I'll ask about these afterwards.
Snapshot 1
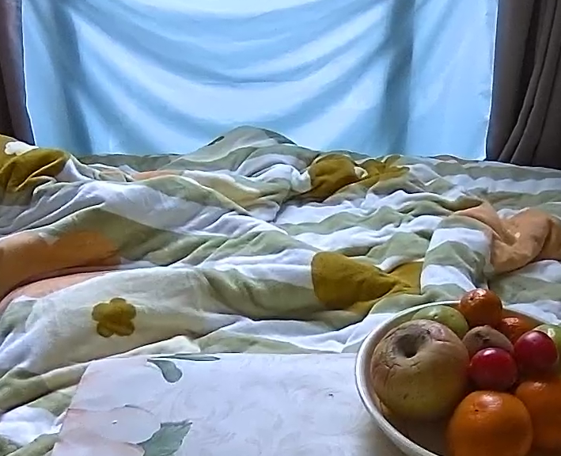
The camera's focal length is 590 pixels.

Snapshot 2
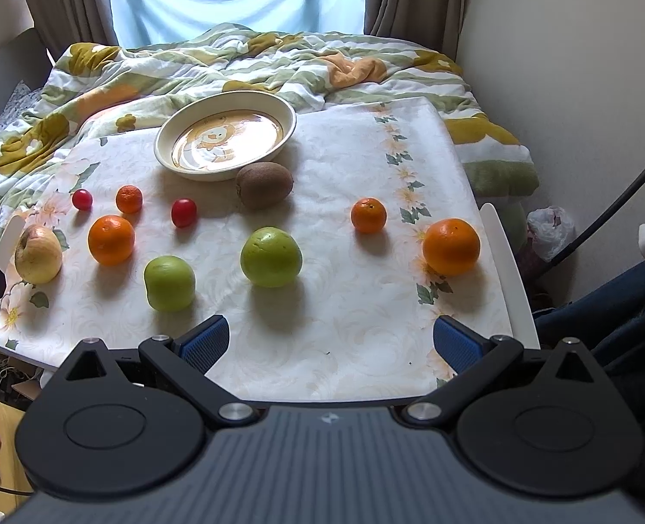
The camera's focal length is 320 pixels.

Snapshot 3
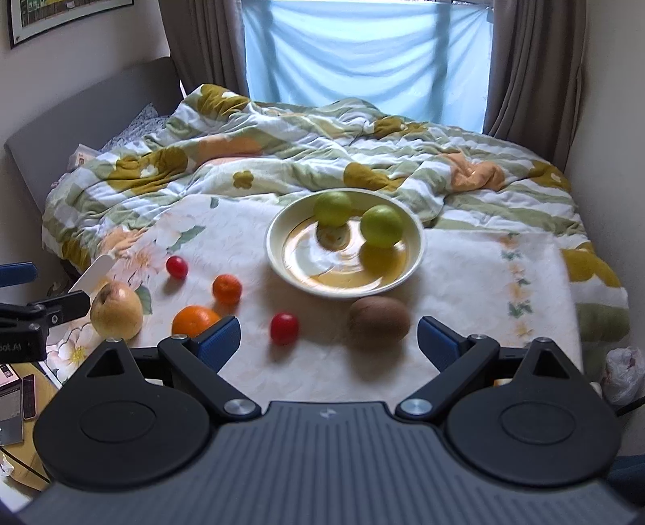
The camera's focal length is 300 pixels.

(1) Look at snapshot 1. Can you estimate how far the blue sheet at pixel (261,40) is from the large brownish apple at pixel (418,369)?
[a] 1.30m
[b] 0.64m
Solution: [a]
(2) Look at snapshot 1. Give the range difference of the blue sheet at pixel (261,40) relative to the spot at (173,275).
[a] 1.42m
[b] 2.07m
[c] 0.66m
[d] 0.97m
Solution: [c]
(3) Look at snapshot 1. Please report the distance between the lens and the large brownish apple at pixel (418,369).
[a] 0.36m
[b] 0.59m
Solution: [a]
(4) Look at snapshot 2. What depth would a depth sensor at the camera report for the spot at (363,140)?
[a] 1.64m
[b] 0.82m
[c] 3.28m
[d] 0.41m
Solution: [d]
